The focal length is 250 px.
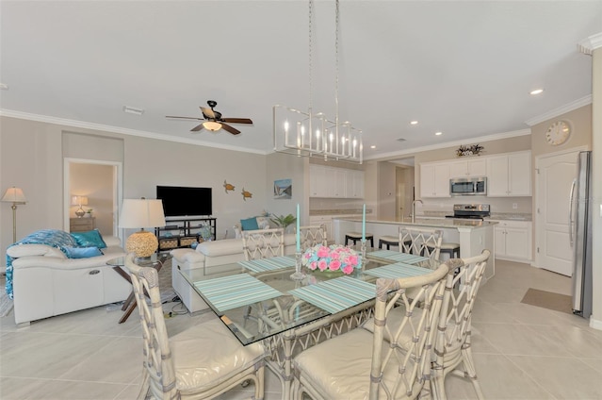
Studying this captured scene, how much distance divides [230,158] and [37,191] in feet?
12.0

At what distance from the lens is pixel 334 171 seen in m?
7.15

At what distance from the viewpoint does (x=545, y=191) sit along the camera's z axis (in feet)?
14.0

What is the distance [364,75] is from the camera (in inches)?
113

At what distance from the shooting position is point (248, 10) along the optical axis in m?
1.91

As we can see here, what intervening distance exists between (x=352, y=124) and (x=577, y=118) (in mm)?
3263

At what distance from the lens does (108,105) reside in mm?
3814

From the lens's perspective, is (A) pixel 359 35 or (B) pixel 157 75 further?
(B) pixel 157 75

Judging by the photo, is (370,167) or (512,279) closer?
(512,279)

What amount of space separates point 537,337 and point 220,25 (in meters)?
3.86

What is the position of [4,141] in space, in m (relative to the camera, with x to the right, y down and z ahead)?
(-4.90, -0.96, 4.16)

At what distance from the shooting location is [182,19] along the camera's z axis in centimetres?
201

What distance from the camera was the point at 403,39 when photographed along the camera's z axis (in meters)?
2.22

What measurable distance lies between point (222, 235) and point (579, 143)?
22.9ft

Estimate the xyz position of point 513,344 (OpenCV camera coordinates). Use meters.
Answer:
(1.81, 1.23, 2.13)

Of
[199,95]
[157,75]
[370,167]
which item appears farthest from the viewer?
[370,167]

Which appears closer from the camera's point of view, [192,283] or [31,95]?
[192,283]

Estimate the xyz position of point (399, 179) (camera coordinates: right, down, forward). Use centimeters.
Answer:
(351, -72, 892)

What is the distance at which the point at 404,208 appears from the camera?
8790 millimetres

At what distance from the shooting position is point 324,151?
90.5 inches

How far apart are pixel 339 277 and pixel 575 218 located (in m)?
2.78

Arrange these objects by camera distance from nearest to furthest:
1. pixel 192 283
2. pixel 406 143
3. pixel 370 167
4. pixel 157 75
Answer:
pixel 192 283, pixel 157 75, pixel 406 143, pixel 370 167

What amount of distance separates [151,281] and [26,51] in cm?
304
